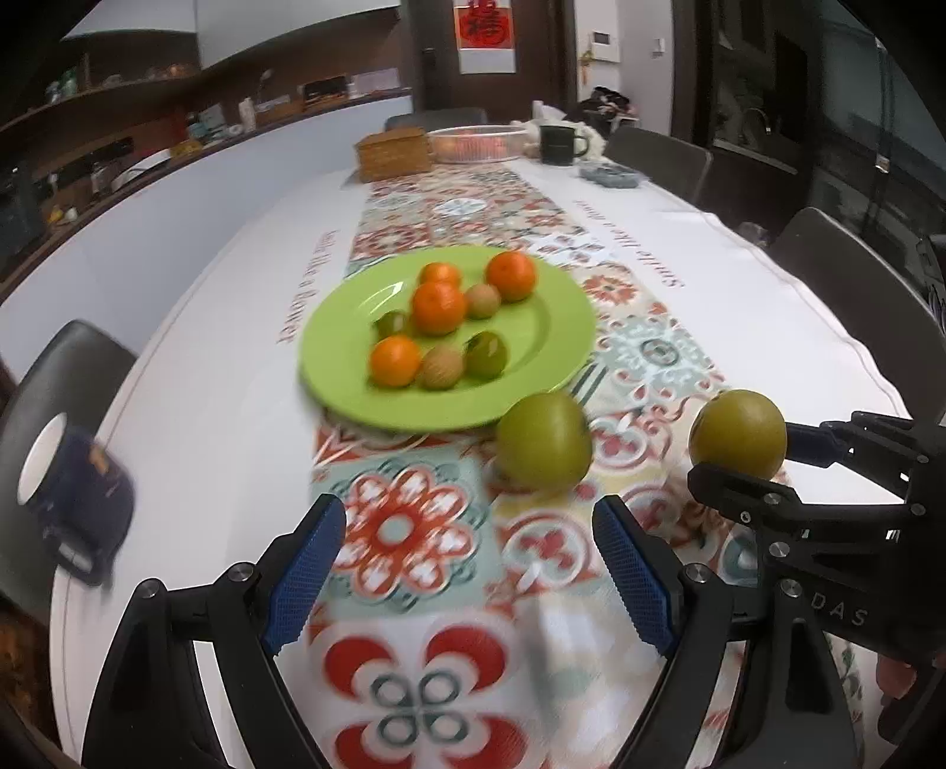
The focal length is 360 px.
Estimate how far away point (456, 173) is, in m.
0.67
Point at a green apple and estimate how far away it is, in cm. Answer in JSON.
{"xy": [543, 441], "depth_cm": 15.7}
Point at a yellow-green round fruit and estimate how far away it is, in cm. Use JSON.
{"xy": [739, 435], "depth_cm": 12.0}
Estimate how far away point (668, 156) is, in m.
0.58
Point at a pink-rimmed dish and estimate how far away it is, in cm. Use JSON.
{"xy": [476, 142], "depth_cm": 69.1}
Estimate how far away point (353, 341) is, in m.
0.27
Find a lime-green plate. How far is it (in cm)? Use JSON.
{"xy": [533, 355], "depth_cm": 24.1}
